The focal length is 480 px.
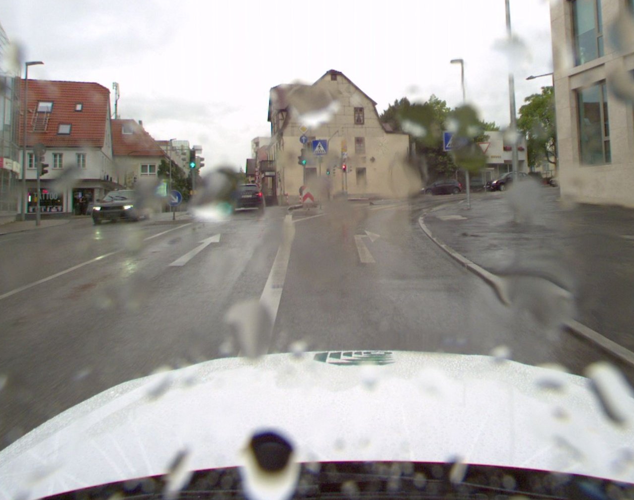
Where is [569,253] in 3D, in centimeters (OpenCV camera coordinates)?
(449, 3, 838)

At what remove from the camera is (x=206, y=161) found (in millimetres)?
18603

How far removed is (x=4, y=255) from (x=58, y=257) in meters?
1.78

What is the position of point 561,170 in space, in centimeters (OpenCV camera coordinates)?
(1025, -333, 1927)

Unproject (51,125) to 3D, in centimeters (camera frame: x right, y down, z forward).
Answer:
(-2255, -1073, 4149)

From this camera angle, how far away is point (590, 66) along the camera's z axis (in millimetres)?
17034

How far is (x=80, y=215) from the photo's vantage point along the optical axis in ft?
138

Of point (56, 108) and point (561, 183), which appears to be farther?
point (56, 108)

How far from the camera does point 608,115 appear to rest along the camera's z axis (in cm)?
1656

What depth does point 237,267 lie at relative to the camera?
8325 millimetres

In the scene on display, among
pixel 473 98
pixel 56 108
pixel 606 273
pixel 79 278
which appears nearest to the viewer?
pixel 606 273

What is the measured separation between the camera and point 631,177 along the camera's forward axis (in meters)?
15.9

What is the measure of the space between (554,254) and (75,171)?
134 feet

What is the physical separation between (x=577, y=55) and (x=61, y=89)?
142 feet

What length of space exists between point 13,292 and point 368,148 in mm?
42862

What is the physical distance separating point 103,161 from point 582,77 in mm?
39532

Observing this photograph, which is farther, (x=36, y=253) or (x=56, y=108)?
(x=56, y=108)

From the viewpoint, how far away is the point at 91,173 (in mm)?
41154

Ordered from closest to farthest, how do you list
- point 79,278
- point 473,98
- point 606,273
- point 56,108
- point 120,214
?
1. point 606,273
2. point 79,278
3. point 473,98
4. point 120,214
5. point 56,108

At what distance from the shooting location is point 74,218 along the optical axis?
3827cm

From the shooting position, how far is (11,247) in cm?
1246

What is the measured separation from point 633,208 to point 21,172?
27048mm
